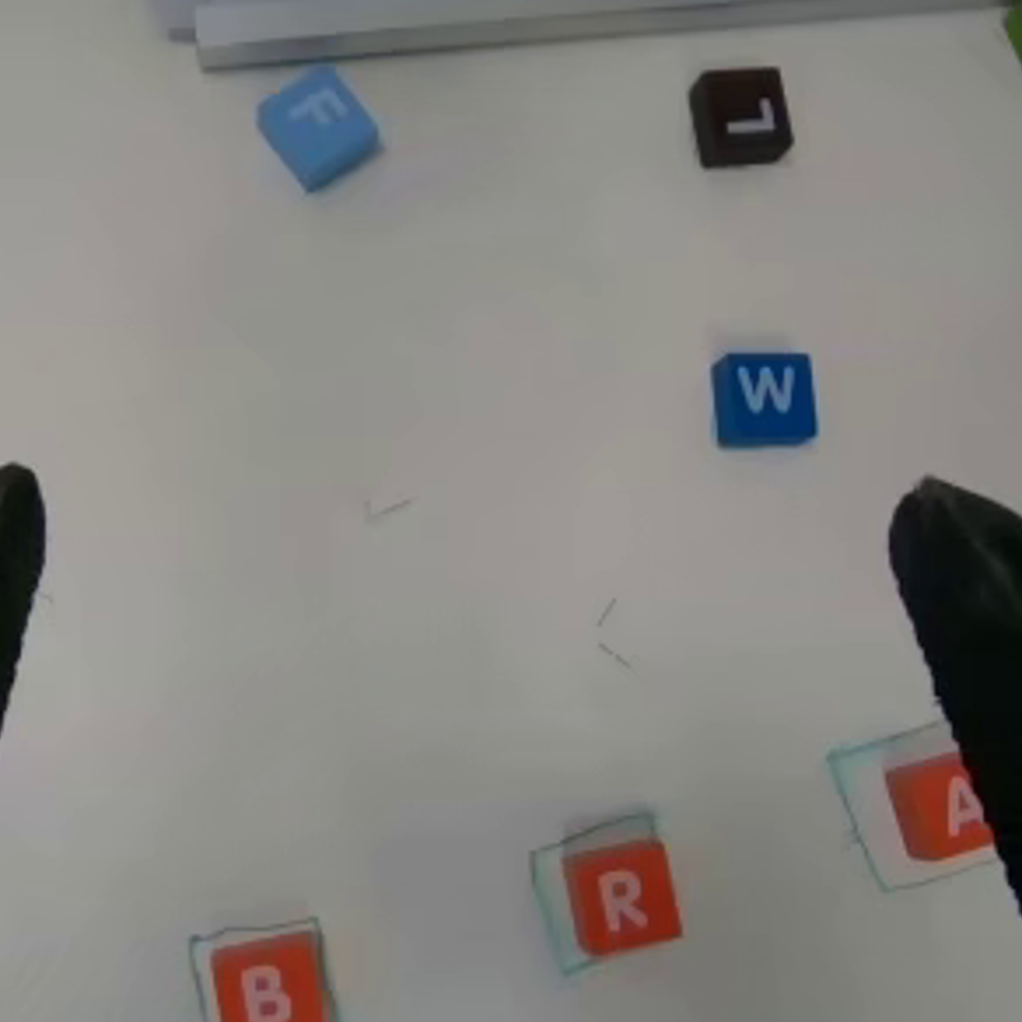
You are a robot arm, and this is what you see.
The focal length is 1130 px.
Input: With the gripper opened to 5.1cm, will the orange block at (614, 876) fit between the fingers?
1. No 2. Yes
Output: 2
